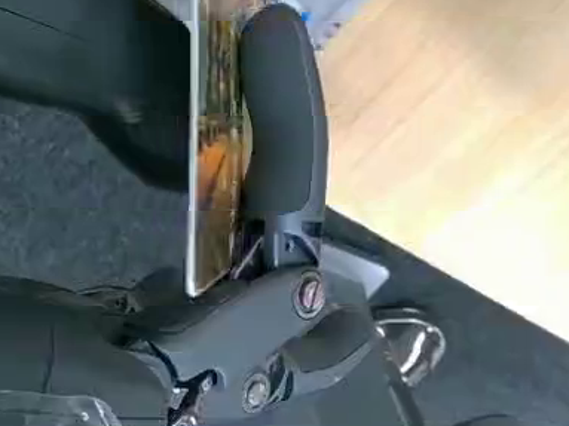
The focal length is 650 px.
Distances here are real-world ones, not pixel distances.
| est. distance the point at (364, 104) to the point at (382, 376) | 109 cm. |
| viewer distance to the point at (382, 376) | 124 cm. |
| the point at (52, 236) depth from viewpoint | 119 cm. |
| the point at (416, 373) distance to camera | 173 cm. |
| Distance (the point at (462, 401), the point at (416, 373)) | 28 cm. |
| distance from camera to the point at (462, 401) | 192 cm. |
